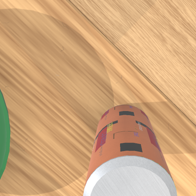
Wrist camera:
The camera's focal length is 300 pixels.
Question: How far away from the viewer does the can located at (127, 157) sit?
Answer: In camera coordinates, the can located at (127, 157) has a depth of 16.1 centimetres.

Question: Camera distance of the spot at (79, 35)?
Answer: The spot at (79, 35) lies at roughly 27.8 centimetres from the camera.

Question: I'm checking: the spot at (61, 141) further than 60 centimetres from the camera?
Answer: nope

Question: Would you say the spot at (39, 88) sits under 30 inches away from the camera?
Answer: yep

